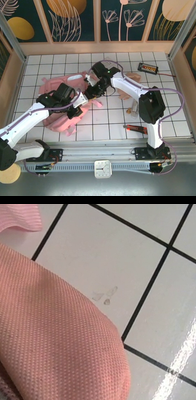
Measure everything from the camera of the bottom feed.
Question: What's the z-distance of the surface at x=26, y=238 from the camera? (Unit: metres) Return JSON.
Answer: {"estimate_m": 0.248}

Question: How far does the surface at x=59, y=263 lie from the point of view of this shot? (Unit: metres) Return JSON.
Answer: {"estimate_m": 0.248}

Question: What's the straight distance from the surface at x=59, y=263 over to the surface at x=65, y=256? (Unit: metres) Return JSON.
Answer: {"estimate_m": 0.009}

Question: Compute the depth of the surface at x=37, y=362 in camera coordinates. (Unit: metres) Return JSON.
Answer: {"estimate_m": 0.067}

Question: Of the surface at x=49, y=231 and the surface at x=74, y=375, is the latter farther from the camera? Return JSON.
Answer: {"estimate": false}

